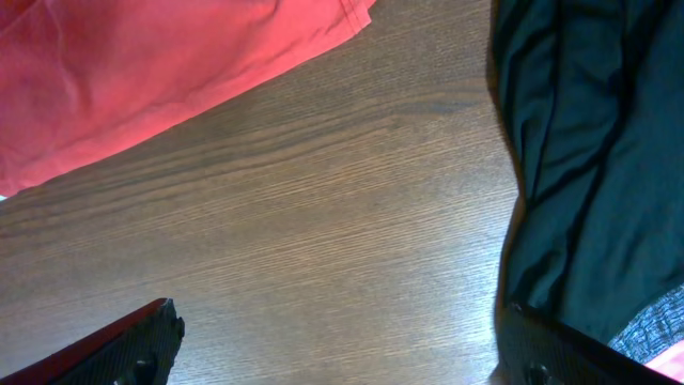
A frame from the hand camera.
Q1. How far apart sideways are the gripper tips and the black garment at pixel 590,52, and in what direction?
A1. Right by 17.1 cm.

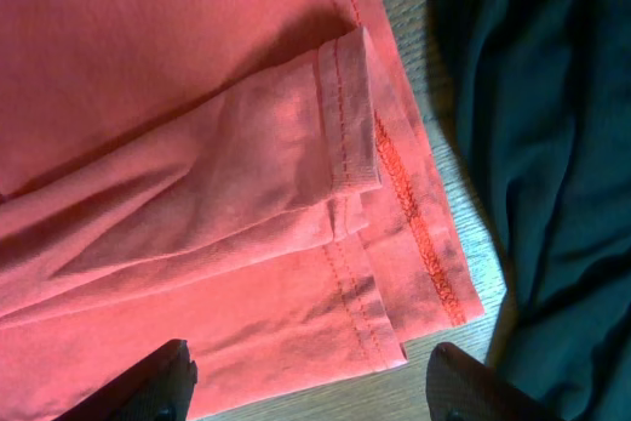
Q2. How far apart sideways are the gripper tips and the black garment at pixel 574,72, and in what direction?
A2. Right by 8.2 cm.

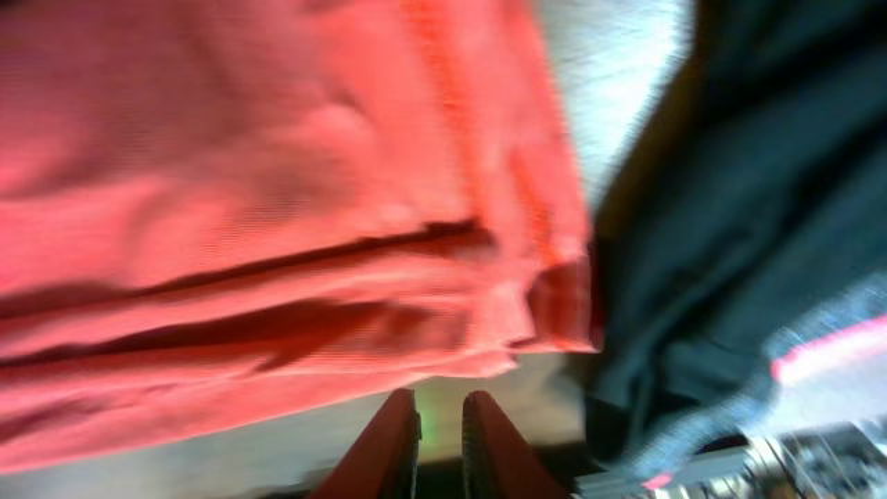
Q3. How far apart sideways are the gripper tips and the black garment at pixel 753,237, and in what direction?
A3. Right by 8.7 cm.

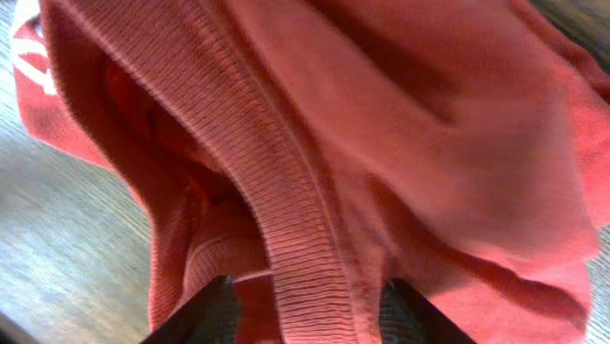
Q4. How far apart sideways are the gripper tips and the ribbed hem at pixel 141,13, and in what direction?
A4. Left by 3.4 cm.

